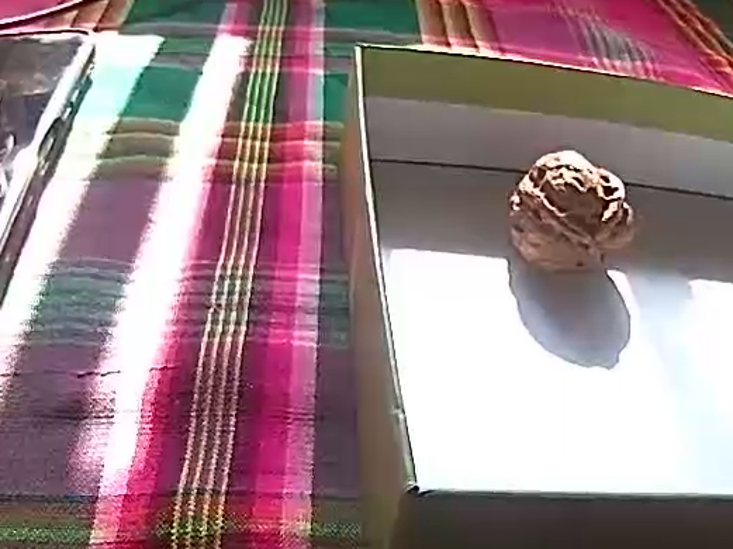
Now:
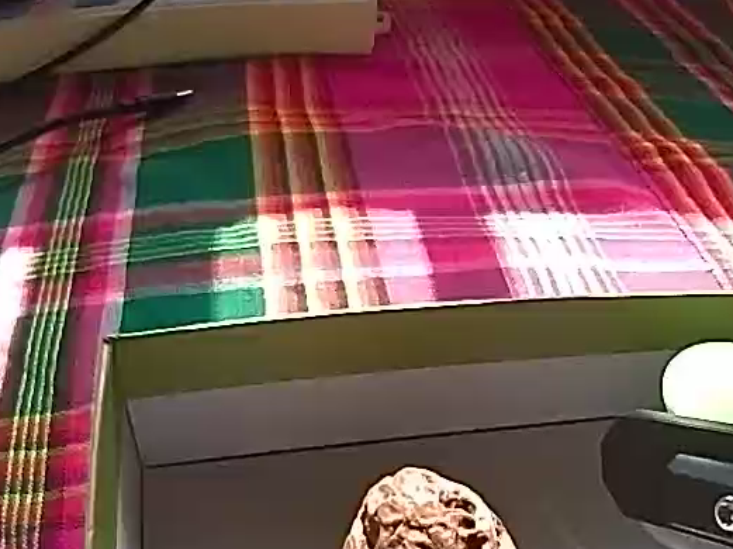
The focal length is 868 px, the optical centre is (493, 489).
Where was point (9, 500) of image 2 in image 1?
[238, 164]
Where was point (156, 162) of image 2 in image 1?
[338, 3]
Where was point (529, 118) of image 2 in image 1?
[630, 26]
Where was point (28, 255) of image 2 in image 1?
[240, 40]
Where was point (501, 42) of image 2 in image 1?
out of view
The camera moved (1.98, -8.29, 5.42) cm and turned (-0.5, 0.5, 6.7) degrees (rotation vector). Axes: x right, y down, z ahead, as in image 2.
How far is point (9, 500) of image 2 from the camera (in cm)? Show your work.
In image 1: (238, 164)
Lens distortion: too large to triangulate
Depth by eye ≈ 16.0 cm
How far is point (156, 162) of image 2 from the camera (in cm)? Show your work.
In image 1: (338, 3)
Lens distortion: too large to triangulate
Depth by eye ≈ 24.5 cm
